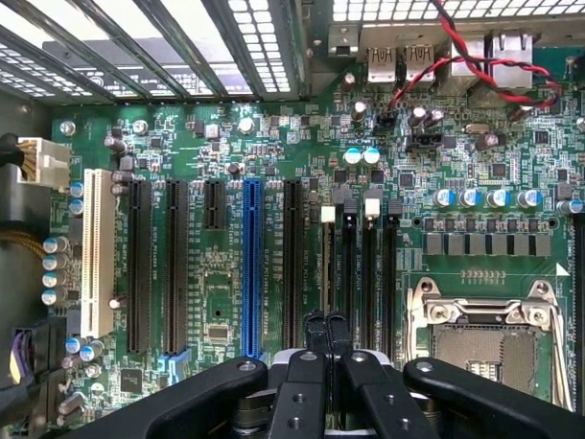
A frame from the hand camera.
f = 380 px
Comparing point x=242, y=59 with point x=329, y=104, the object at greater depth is point x=329, y=104.
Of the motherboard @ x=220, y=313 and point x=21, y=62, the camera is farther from the motherboard @ x=220, y=313.
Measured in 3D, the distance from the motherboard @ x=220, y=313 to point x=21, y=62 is 5.6 inches.
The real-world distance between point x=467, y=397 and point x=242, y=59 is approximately 5.4 inches.
